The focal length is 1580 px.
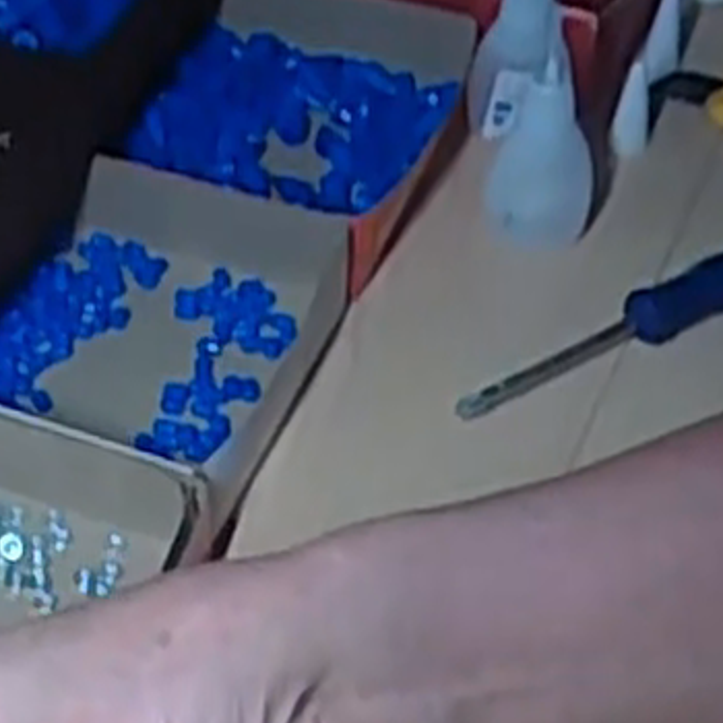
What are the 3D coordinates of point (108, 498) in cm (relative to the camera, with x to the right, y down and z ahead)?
(-7.5, 4.1, 46.5)

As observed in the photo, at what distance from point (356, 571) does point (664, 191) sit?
0.310 meters

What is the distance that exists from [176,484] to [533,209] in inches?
6.94

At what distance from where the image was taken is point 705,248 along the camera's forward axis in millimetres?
589

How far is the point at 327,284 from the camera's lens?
1.757ft

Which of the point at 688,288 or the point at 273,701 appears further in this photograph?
the point at 688,288

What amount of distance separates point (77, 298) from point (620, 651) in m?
0.258

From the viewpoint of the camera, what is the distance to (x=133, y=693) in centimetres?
29.5

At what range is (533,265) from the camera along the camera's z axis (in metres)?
0.567

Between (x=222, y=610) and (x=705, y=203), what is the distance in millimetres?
341

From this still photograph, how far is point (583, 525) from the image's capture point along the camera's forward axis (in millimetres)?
349

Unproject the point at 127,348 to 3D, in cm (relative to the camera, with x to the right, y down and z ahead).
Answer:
(-7.9, -0.5, 53.0)

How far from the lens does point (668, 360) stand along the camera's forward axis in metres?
0.537

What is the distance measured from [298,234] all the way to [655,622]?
0.705ft

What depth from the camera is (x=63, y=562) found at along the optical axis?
46.6cm

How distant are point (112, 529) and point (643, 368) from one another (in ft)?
0.602

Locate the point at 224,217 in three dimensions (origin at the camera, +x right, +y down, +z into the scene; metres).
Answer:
(-0.046, -0.047, 0.532)

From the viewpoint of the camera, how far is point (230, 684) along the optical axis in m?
0.298

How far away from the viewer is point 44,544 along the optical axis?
46.9 centimetres

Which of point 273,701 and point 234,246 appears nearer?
point 273,701
